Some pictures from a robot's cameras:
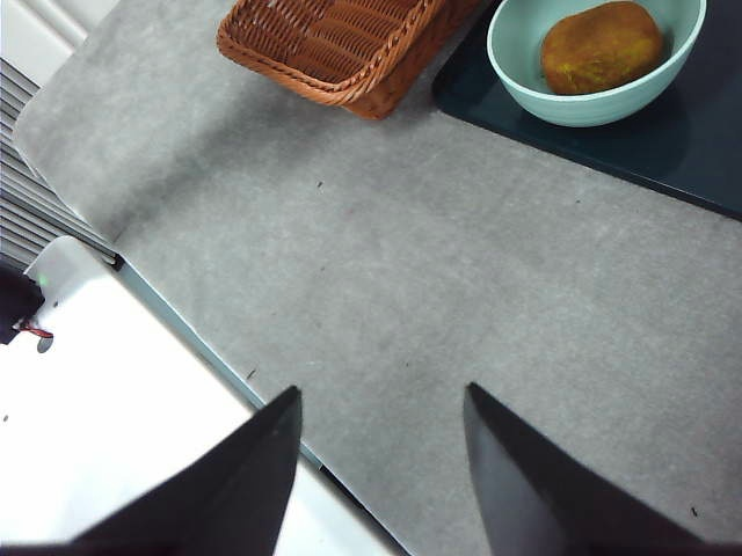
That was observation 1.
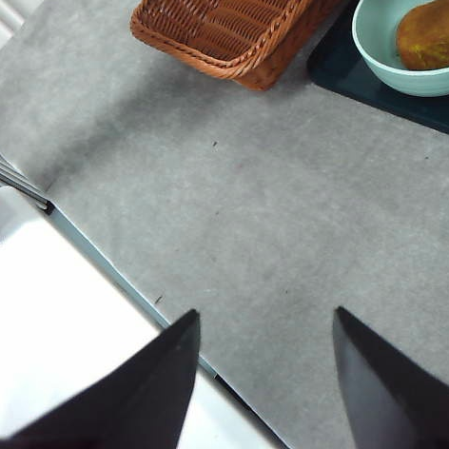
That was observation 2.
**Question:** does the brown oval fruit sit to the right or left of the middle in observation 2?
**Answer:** right

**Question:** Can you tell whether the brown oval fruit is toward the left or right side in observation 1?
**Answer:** right

